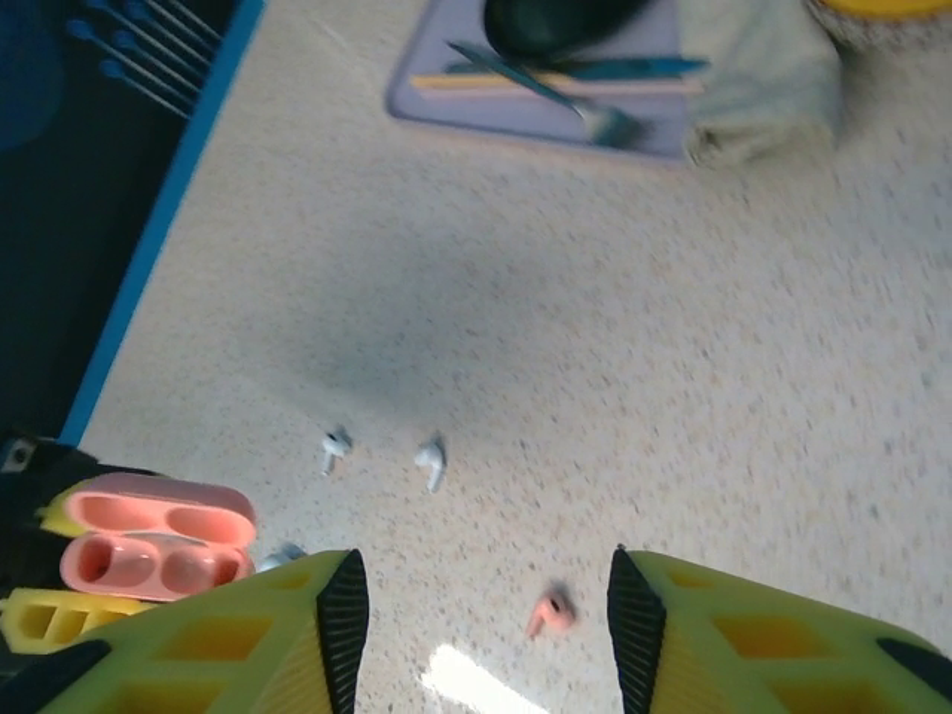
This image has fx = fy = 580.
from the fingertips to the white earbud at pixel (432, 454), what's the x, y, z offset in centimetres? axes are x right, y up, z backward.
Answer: (-3.3, -2.8, -30.4)
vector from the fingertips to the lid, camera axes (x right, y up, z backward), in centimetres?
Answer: (-11.9, -1.1, -9.7)
